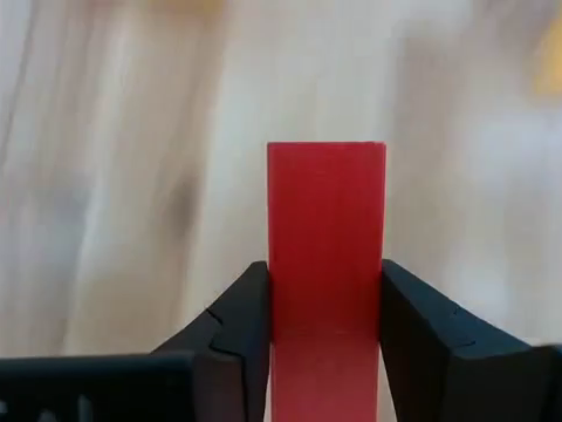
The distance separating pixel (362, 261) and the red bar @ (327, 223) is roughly 1.3 centimeters.
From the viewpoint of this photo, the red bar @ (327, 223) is 8.9 centimeters away.
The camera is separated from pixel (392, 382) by 8.6 centimeters.
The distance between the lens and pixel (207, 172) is 17.5 centimeters.
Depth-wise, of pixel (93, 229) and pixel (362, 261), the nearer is pixel (362, 261).
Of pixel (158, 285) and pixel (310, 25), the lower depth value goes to pixel (158, 285).
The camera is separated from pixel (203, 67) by 17.9 centimeters.
